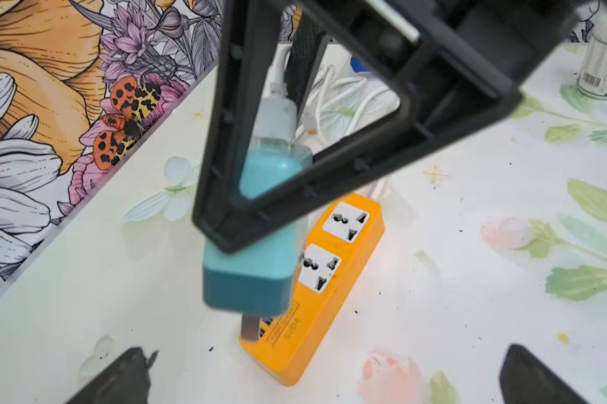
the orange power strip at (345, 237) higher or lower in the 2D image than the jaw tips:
Higher
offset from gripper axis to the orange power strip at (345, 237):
Right 1.4 cm, down 11.3 cm
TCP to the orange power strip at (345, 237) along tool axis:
20.1 cm
